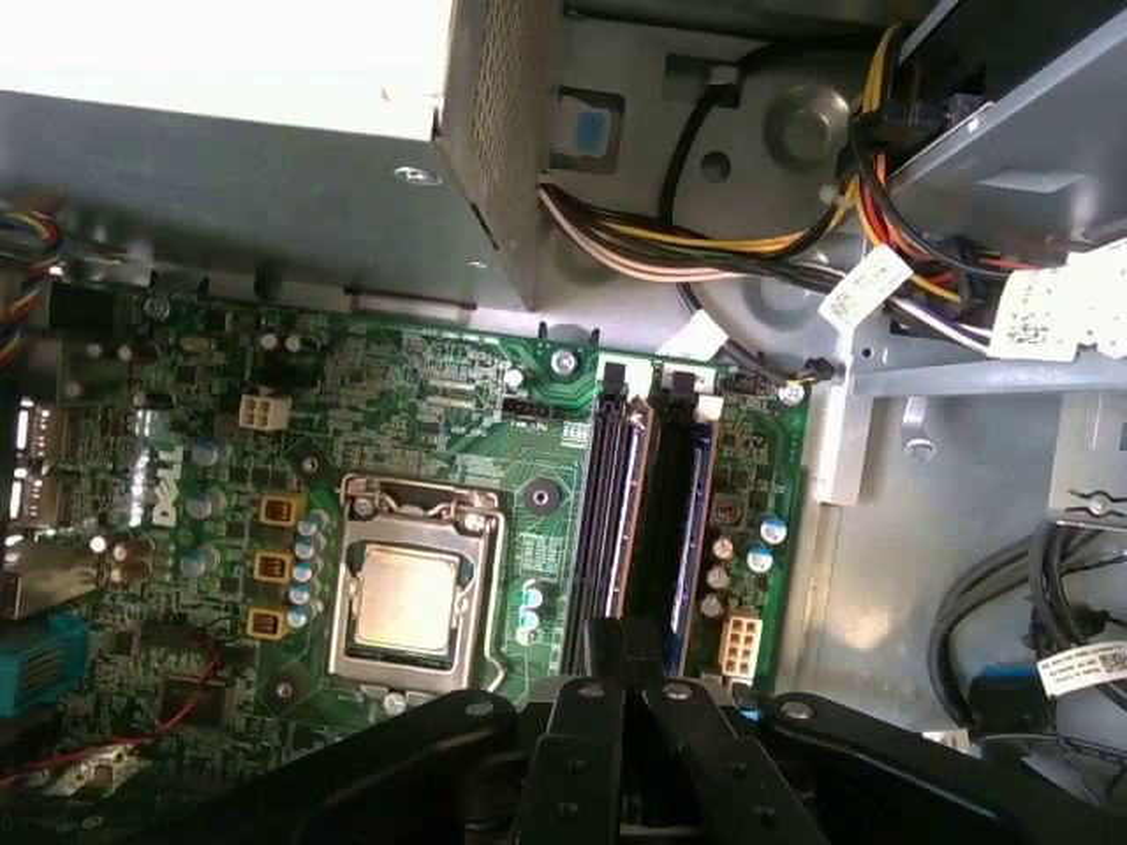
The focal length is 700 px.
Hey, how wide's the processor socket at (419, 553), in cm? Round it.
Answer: 5
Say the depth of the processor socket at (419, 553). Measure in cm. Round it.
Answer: 22
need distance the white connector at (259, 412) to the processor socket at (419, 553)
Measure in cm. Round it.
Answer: 7
